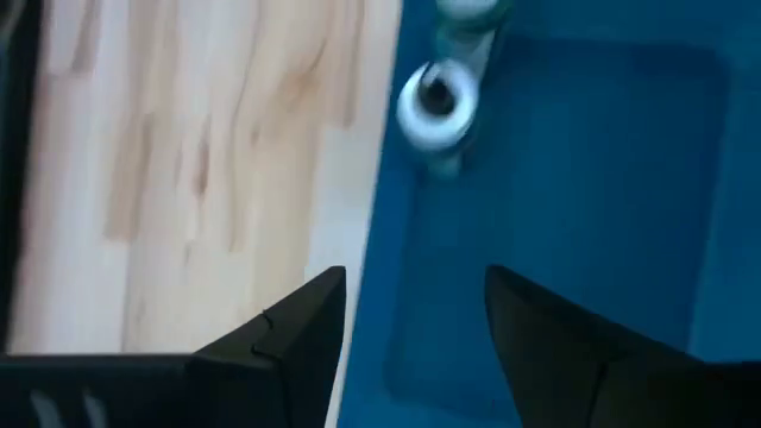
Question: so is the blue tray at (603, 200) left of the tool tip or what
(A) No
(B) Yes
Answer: (A) No

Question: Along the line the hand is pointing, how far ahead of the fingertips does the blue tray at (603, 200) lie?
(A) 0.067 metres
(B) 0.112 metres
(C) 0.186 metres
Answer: (B) 0.112 metres

